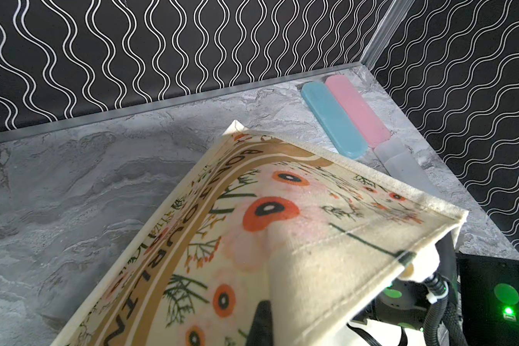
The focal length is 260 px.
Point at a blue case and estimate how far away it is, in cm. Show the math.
Location: (349, 142)
Opposite edges: (307, 83), (359, 157)
Apparent span = √((359 − 307)² + (157 − 83)²) = 90 px
Real span ≈ 22.0 cm
Depth = focal length × real span ÷ apparent span = 260 × 22.0 ÷ 90 = 63.6 cm
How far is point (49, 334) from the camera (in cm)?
32.1
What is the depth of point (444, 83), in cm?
66.1
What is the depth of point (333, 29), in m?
0.66
